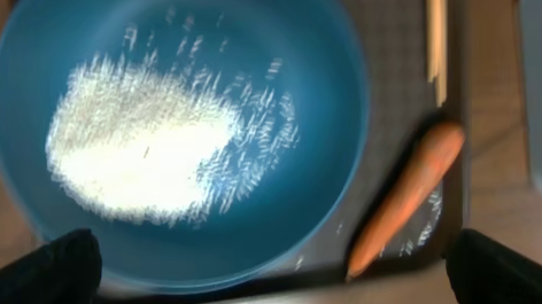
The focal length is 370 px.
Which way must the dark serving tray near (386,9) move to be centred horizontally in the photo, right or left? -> left
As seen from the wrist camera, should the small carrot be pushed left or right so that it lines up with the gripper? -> left
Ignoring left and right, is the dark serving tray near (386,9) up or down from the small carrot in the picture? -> up
